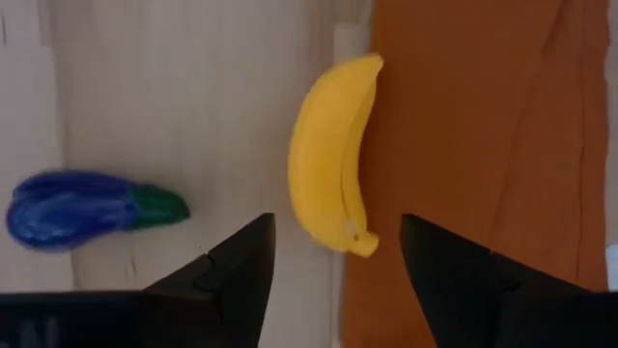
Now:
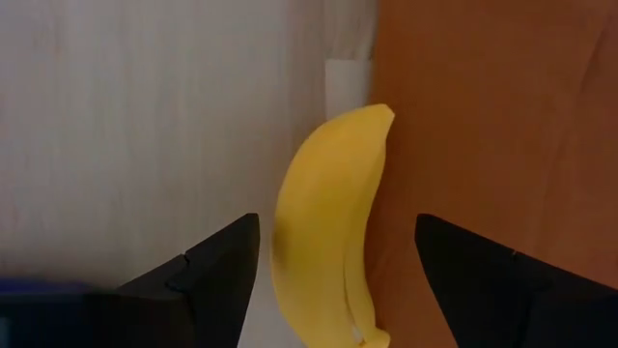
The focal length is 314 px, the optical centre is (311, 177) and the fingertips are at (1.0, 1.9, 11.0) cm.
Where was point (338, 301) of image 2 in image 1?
[337, 201]
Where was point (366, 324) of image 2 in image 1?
[359, 224]
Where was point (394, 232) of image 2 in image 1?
[383, 164]
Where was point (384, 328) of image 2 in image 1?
[374, 230]
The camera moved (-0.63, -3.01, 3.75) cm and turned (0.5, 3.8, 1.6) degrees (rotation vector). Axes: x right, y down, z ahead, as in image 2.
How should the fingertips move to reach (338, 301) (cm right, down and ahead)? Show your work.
Match in image 1: (337, 201)
Lens distortion: small
With the camera's turn undone = (337, 201) rotated by (-0.5, -3.8, -1.6) degrees = (317, 203)
Shift in y = 203 − 301 = -98 px
Pixels from centre = 203 − 177 = 26 px
Depth = (focal length × move down − pixels from centre × move ahead) ÷ shift = (314 × (-3.01) − 26 × 3.75) ÷ (-98) = (-945.14 − 97.5) ÷ (-98) = -1042.64 ÷ (-98) = 10.6 cm
Right of the camera = (x − centre x) × depth ÷ focal length = (338 − 311) × 10.6 ÷ 314 = 0.9 cm
Down from the camera = (y − centre y) × depth ÷ focal length = (301 − 177) × 10.6 ÷ 314 = 4.2 cm
Offset = (right, down, depth) − fingertips = (0.9, 4.2, 10.6) − (1.0, 1.9, 11.0) = (-0.1, 2.3, -0.4) cm
Between the fingers? no
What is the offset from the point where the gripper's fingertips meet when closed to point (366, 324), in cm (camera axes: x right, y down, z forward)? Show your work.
Match in image 1: (359, 224)
Lens distortion: small
With the camera's turn undone = (359, 224) rotated by (-0.5, -3.8, -1.6) degrees = (339, 225)
Shift in y = 225 − 324 = -99 px
Pixels from centre = 225 − 177 = 48 px
Depth = (focal length × move down − pixels from centre × move ahead) ÷ shift = (314 × (-3.01) − 48 × 3.75) ÷ (-99) = (-945.14 − 180) ÷ (-99) = -1125.14 ÷ (-99) = 11.4 cm
Right of the camera = (x − centre x) × depth ÷ focal length = (366 − 311) × 11.4 ÷ 314 = 2.0 cm
Down from the camera = (y − centre y) × depth ÷ focal length = (324 − 177) × 11.4 ÷ 314 = 5.3 cm
Offset = (right, down, depth) − fingertips = (2.0, 5.3, 11.4) − (1.0, 1.9, 11.0) = (1.0, 3.4, 0.4) cm
Between the fingers? no
